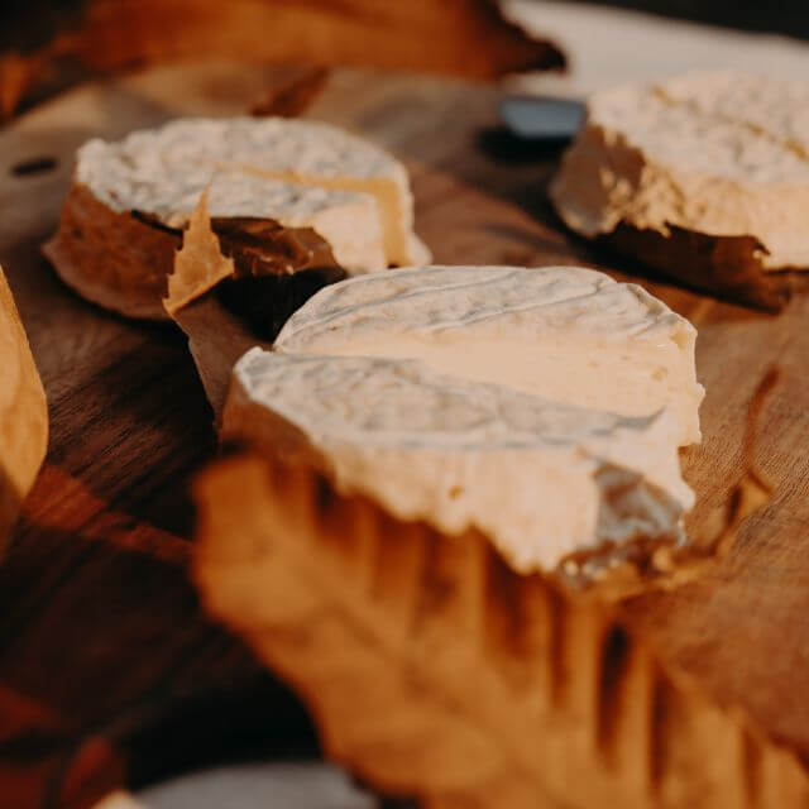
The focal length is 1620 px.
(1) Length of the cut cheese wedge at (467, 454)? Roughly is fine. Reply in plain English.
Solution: That's around 9 centimetres.
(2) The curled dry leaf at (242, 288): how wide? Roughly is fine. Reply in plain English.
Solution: Close to 4 centimetres.
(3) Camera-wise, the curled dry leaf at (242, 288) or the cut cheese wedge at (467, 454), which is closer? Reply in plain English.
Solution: It looks like the cut cheese wedge is nearer.
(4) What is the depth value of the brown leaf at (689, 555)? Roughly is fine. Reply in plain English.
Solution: Roughly 32 centimetres from the viewpoint.
